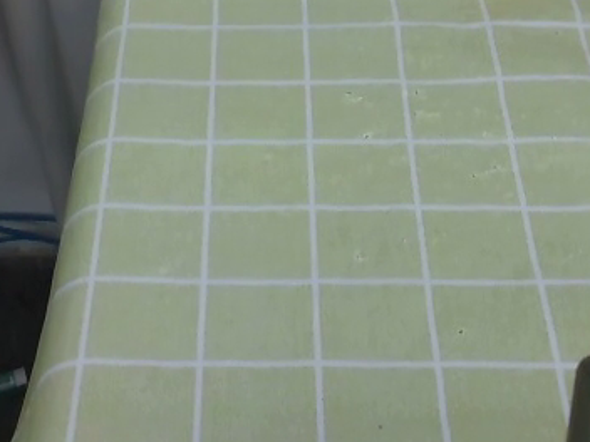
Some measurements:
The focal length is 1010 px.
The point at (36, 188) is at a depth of 134.8 centimetres.
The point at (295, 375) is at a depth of 42.3 centimetres.
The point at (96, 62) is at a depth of 55.2 centimetres.
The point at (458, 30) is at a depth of 55.7 centimetres.
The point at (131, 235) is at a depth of 46.9 centimetres.
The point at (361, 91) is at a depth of 52.7 centimetres.
